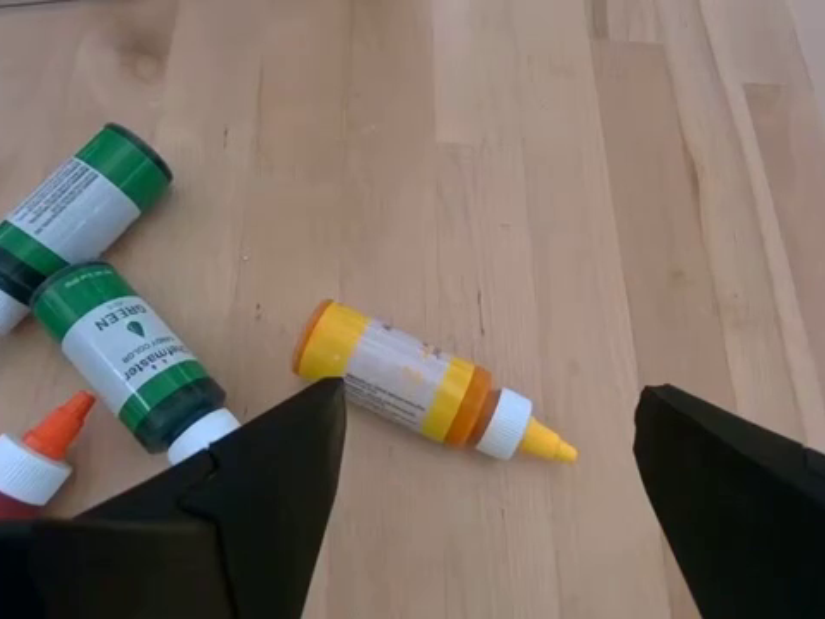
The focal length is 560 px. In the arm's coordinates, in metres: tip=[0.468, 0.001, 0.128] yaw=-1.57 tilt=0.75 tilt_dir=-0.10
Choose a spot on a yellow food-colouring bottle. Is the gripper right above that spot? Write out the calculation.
Yellow food-colouring bottle: pixel (411, 384)
Spot straight below the gripper: (433, 474)
Error right in the picture ≈ -0.012 m
Error up in the picture ≈ 0.030 m
Picture right, in the arm's axes = (cos(yaw), sin(yaw)) = (cos(-1.57), sin(-1.57)) = (0.001, -1.000)
Picture up, in the arm's axes = (-sin(yaw), cos(yaw)) = (1.000, 0.001)
Move = error right × picture right + error up × picture up = -0.012 × (0.001, -1.000) + 0.030 × (1.000, 0.001) = (0.030, 0.012) m
Target = tip + move = (0.468, 0.001) + (0.030, 0.012) = (0.498, 0.013) m
Distance to move = √(0.030² + 0.012²) = 0.032 m
Lined up (within 0.02 m)? 0.032 ≥ 0.02, so no
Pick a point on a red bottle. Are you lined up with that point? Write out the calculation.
Red bottle: pixel (21, 470)
Spot straight below the gripper: (433, 474)
Error right in the picture ≈ -0.148 m
Error up in the picture ≈ -0.005 m
Picture right, in the arm's axes = (cos(yaw), sin(yaw)) = (cos(-1.57), sin(-1.57)) = (0.001, -1.000)
Picture up, in the arm's axes = (-sin(yaw), cos(yaw)) = (1.000, 0.001)
Move = error right × picture right + error up × picture up = -0.148 × (0.001, -1.000) + (-0.005) × (1.000, 0.001) = (-0.005, 0.148) m
Target = tip + move = (0.468, 0.001) + (-0.005, 0.148) = (0.463, 0.149) m
Distance to move = √((-0.005)² + 0.148²) = 0.148 m
Lined up (within 0.02 m)? 0.148 ≥ 0.02, so no
